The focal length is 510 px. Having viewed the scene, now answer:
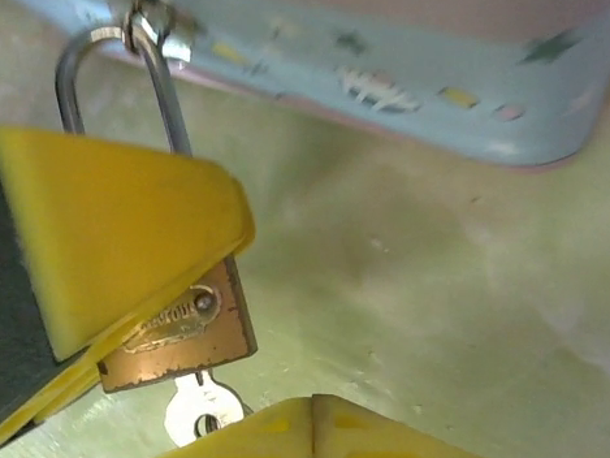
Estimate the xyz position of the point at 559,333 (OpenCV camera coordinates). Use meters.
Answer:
(0.055, 0.023, 0.109)

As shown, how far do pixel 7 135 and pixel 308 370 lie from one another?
0.091 meters

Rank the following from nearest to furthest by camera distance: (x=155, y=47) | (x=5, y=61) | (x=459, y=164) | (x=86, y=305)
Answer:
(x=86, y=305) → (x=155, y=47) → (x=459, y=164) → (x=5, y=61)

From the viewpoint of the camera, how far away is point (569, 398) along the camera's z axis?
0.350 ft

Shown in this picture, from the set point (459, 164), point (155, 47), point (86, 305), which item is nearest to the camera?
point (86, 305)

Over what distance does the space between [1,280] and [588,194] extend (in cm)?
11.3

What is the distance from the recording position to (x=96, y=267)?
0.235 feet

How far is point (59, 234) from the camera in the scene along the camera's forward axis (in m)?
0.070

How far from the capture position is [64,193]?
0.072 meters

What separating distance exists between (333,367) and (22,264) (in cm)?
8.2

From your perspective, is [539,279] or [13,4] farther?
[13,4]

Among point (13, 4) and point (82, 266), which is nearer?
point (82, 266)

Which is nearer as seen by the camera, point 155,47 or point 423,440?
point 423,440

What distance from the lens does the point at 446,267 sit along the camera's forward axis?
122mm

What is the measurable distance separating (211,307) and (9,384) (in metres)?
0.034

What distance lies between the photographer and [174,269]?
0.262ft

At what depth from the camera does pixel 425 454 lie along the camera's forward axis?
0.228 feet

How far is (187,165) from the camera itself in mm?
87

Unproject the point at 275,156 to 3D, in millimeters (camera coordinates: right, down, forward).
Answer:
(-9, -21, 147)

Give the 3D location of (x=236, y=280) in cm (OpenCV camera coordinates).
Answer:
(-1.3, 1.0, 9.6)

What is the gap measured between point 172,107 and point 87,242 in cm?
4.0

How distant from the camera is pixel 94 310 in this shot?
7.0 centimetres

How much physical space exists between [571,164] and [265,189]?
0.079m
